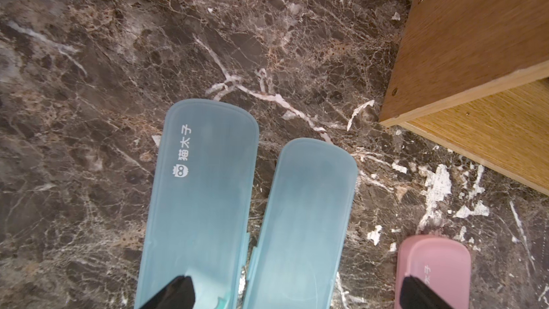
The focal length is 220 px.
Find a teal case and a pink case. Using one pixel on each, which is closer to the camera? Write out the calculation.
Teal case: pixel (196, 236), depth ≈ 17.6 cm
Pink case: pixel (433, 259), depth ≈ 21.5 cm
Depths: 17.6 < 21.5
Closer to the camera: teal case
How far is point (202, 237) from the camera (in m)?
0.177
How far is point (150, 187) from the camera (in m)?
0.185
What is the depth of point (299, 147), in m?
0.195
